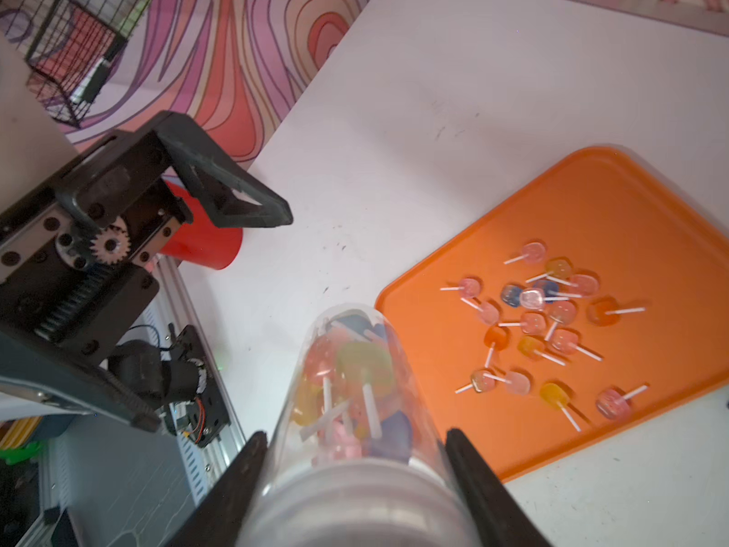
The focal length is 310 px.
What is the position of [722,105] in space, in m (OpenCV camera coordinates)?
(0.339, -0.148, 0.294)

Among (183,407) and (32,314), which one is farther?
(183,407)

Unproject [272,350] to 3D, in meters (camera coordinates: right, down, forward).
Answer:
(-0.146, 0.113, 0.482)

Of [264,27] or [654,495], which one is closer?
[654,495]

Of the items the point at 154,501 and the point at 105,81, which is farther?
the point at 154,501

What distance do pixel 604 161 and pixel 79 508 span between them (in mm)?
1032

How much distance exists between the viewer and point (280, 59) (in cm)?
60.8

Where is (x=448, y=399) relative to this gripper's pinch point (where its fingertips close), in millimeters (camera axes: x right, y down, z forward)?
(93, 80, 247)

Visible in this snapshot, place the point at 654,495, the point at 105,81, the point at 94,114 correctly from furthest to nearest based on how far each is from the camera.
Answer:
the point at 94,114 → the point at 105,81 → the point at 654,495

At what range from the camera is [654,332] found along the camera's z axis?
27.5 centimetres

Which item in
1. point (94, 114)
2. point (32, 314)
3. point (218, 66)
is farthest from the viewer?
point (218, 66)

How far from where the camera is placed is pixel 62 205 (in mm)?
140

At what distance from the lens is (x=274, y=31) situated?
1.879 ft

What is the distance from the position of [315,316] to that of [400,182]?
0.22m

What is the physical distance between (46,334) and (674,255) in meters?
0.46

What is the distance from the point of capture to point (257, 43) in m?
0.57

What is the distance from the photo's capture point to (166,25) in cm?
48.2

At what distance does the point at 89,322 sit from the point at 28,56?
504 mm

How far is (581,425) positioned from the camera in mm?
282

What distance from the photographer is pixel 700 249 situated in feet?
0.90

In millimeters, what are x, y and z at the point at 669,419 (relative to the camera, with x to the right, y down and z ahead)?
(256, 114, 260)

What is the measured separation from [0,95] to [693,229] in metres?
0.46

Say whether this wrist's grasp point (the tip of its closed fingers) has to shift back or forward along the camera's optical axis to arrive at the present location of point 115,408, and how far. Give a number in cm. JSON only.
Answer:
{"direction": "forward", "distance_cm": 3.3}

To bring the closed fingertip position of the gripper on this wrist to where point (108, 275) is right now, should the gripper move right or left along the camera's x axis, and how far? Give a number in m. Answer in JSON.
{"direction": "left", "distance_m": 0.137}

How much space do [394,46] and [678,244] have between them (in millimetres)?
471

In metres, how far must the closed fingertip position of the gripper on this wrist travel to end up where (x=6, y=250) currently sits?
0.17

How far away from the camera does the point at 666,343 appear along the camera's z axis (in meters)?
0.27
